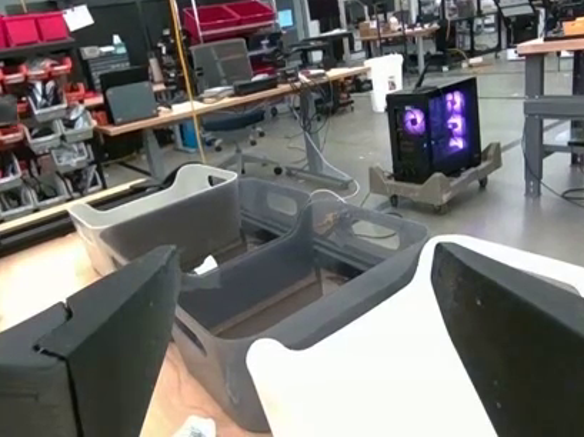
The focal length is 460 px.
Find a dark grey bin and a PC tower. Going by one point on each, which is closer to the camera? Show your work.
Dark grey bin: pixel (287, 293), depth ≈ 47.2 cm
PC tower: pixel (433, 113), depth ≈ 223.8 cm
Compare the depths: 47.2 < 223.8
Closer: dark grey bin
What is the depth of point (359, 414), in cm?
24.2
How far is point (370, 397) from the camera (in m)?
0.24
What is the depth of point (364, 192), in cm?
257.8
